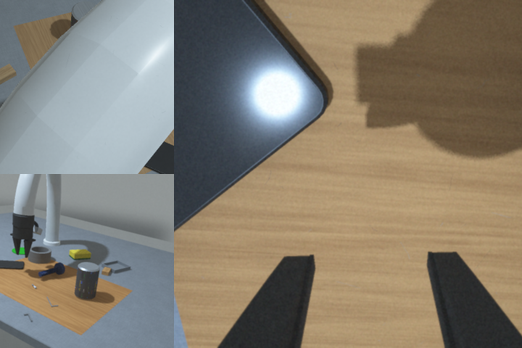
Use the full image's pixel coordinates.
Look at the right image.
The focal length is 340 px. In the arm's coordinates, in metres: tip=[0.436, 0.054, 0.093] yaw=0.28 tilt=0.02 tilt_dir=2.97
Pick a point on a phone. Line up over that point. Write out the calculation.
Phone: at (181, 116)
Spot straight below the gripper: (371, 157)
Gap right in the image ≈ -0.079 m
Gap up in the image ≈ 0.024 m
Image right, in the arm's axes = (cos(yaw), sin(yaw)) = (cos(0.28), sin(0.28)) = (0.961, 0.276)
Image up, in the arm's axes = (-sin(yaw), cos(yaw)) = (-0.276, 0.961)
Move = gap right × image right + gap up × image up = -0.079 × (0.961, 0.276) + 0.024 × (-0.276, 0.961) = (-0.083, 0.001) m
Target = tip + move = (0.436, 0.054) + (-0.083, 0.001) = (0.353, 0.055) m
Distance to move = √((-0.083)² + 0.001²) = 0.083 m
Lined up before the move (within 0.02 m)? 0.083 ≥ 0.02, so no
